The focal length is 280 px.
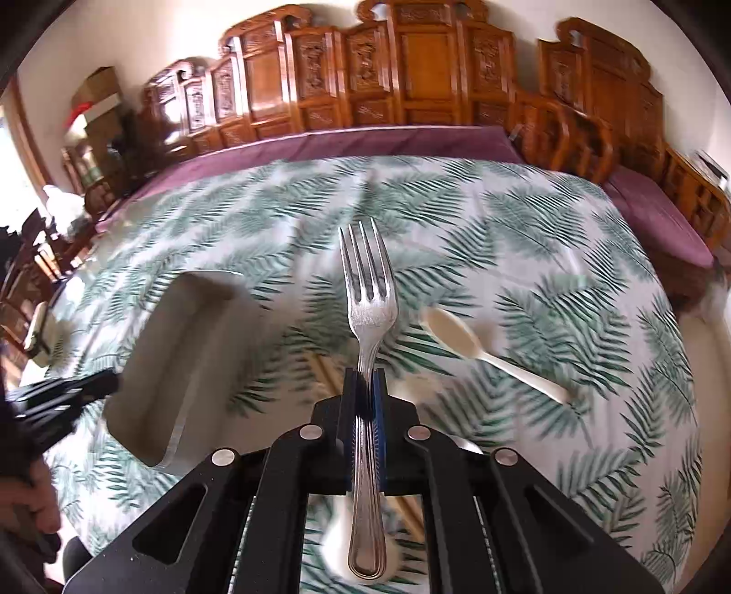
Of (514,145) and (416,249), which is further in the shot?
(514,145)

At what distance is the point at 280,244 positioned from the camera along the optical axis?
0.366m

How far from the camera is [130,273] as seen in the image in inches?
15.97

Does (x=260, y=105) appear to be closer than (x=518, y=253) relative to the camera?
No

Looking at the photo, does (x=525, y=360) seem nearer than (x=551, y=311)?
Yes

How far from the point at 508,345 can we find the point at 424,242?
0.162 meters

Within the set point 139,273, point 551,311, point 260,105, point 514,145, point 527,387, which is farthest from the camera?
point 260,105

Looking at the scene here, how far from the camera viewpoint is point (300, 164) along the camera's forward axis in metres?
0.527

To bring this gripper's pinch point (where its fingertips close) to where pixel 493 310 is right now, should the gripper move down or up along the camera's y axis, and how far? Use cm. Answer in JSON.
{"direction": "up", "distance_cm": 3.4}

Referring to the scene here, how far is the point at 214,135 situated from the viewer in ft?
3.653

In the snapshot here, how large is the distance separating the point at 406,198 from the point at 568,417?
1.161ft

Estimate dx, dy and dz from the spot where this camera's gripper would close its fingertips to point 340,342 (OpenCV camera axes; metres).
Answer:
(-0.023, -0.004, 0.135)

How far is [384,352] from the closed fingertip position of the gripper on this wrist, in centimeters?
12.4

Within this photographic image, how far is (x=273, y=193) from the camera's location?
0.467 meters

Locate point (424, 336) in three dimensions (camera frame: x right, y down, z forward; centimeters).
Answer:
(5.6, 2.6, 25.6)

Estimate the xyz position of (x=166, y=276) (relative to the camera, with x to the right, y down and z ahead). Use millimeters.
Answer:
(-319, -51, 371)

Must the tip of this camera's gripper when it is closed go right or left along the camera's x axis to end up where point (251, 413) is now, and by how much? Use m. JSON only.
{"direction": "left", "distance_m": 0.104}

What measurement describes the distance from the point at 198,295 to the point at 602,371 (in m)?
0.461

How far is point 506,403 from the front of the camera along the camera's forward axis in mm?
206

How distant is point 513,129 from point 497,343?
3.161ft

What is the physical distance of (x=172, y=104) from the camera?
99.7cm

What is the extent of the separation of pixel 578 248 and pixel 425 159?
1.050 feet

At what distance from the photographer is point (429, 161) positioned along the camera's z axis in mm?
464

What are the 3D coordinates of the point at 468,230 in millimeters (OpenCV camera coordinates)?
(136, -101, 338)

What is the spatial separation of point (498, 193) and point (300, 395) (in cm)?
40.3

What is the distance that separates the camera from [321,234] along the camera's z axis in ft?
1.213

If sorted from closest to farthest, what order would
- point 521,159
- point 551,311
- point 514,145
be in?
point 551,311, point 521,159, point 514,145
